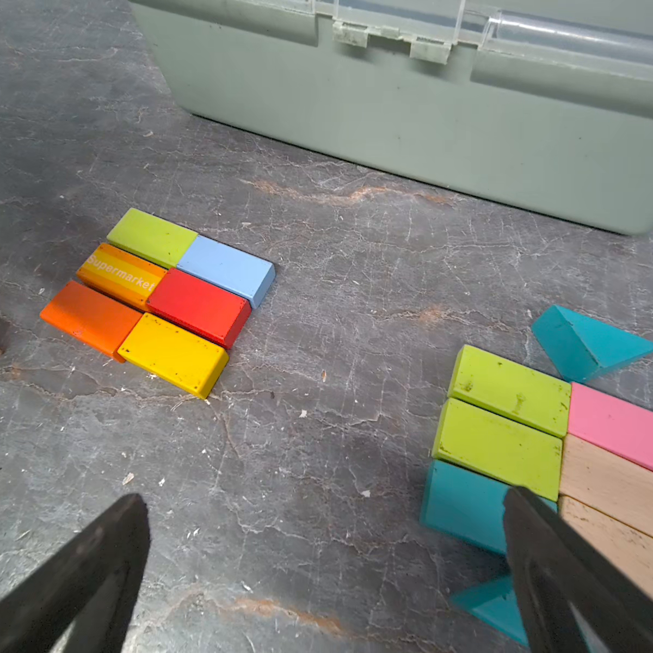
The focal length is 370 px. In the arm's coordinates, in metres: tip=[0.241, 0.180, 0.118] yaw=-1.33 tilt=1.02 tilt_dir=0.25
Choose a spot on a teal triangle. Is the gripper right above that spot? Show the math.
Teal triangle: pixel (616, 347)
Going straight down, the gripper lands at: (328, 541)
Error right in the picture ~ 0.158 m
Error up in the picture ~ 0.086 m
Picture right, in the arm's axes = (cos(yaw), sin(yaw)) = (cos(-1.33), sin(-1.33)) = (0.238, -0.971)
Picture up, in the arm's axes = (-sin(yaw), cos(yaw)) = (0.971, 0.238)
Move = error right * picture right + error up * picture up = 0.158 * (0.238, -0.971) + 0.086 * (0.971, 0.238) = (0.121, -0.133) m
Target = tip + move = (0.241, 0.180) + (0.121, -0.133) = (0.362, 0.047) m
Distance to move = sqrt(0.121**2 + (-0.133)**2) = 0.180 m
Lined up (within 0.02 m)? 0.180 >= 0.02, so no
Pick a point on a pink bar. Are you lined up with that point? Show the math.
Pink bar: pixel (609, 423)
Going straight down, the gripper lands at: (328, 541)
Error right in the picture ~ 0.151 m
Error up in the picture ~ 0.052 m
Picture right, in the arm's axes = (cos(yaw), sin(yaw)) = (cos(-1.33), sin(-1.33)) = (0.238, -0.971)
Picture up, in the arm's axes = (-sin(yaw), cos(yaw)) = (0.971, 0.238)
Move = error right * picture right + error up * picture up = 0.151 * (0.238, -0.971) + 0.052 * (0.971, 0.238) = (0.086, -0.134) m
Target = tip + move = (0.241, 0.180) + (0.086, -0.134) = (0.327, 0.046) m
Distance to move = sqrt(0.086**2 + (-0.134)**2) = 0.159 m
Lined up (within 0.02 m)? 0.159 >= 0.02, so no
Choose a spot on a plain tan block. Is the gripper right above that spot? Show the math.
Plain tan block: pixel (634, 495)
Going straight down, the gripper lands at: (328, 541)
Error right in the picture ~ 0.151 m
Error up in the picture ~ 0.019 m
Picture right, in the arm's axes = (cos(yaw), sin(yaw)) = (cos(-1.33), sin(-1.33)) = (0.238, -0.971)
Picture up, in the arm's axes = (-sin(yaw), cos(yaw)) = (0.971, 0.238)
Move = error right * picture right + error up * picture up = 0.151 * (0.238, -0.971) + 0.019 * (0.971, 0.238) = (0.054, -0.142) m
Target = tip + move = (0.241, 0.180) + (0.054, -0.142) = (0.295, 0.038) m
Distance to move = sqrt(0.054**2 + (-0.142)**2) = 0.152 m
Lined up (within 0.02 m)? 0.152 >= 0.02, so no
